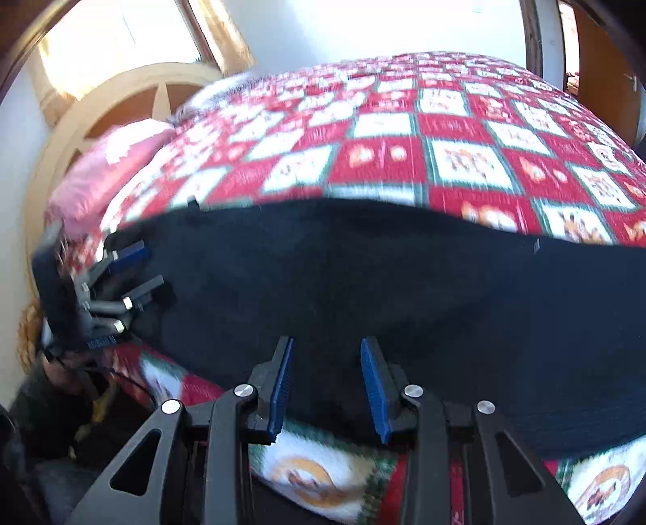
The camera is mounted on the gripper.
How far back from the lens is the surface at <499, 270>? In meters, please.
0.126 meters
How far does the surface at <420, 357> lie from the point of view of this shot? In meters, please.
0.120 meters
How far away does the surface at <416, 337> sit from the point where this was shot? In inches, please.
5.0 inches
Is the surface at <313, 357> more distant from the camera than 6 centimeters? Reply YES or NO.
YES
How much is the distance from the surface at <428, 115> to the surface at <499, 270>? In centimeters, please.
28.1 centimeters
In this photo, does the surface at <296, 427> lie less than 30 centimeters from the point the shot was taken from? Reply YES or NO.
YES
